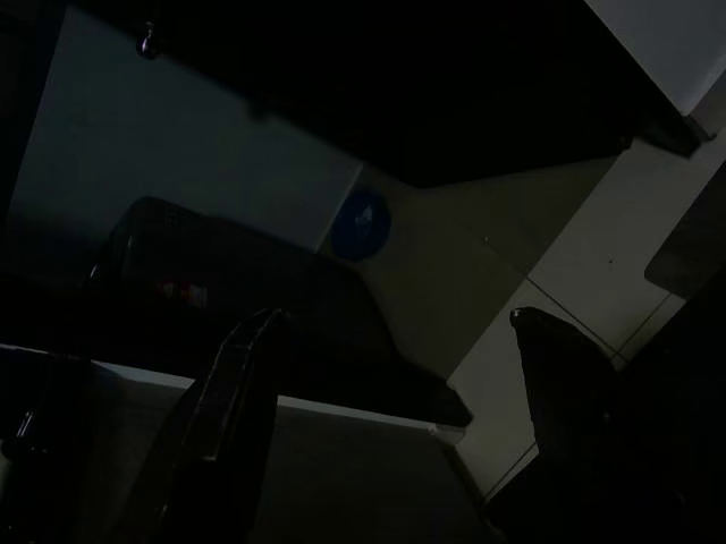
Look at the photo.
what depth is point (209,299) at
110.5 cm.
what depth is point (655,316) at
85.6 cm.
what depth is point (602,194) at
102.8 cm.
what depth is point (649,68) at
76.2 cm.
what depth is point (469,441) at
108.7 cm.
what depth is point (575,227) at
105.7 cm.
